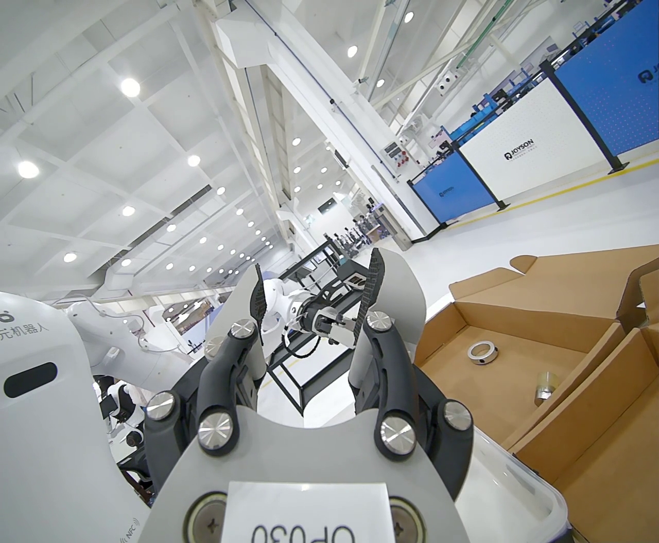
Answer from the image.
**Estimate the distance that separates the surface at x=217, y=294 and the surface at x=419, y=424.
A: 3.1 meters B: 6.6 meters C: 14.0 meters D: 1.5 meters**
B

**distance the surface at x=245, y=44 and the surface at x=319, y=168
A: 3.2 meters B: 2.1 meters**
A

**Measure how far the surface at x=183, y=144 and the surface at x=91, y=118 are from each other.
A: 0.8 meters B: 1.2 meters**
B

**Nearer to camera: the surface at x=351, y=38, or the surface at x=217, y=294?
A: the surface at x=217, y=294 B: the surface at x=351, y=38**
B

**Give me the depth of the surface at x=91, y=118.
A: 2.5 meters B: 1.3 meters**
A

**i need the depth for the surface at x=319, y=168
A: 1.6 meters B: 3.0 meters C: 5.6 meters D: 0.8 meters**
C

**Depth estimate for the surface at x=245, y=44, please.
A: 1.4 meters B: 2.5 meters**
B

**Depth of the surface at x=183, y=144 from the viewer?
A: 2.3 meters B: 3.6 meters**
B

